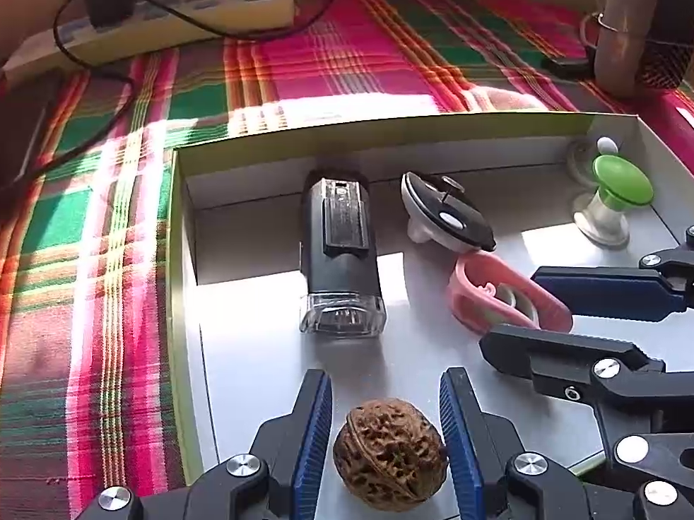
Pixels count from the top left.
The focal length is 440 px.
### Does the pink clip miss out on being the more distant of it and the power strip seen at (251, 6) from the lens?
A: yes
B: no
A

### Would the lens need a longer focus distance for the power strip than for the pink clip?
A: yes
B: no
A

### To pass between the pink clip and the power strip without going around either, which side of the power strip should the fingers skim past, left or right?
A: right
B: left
A

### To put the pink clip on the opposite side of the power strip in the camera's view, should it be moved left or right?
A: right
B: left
B

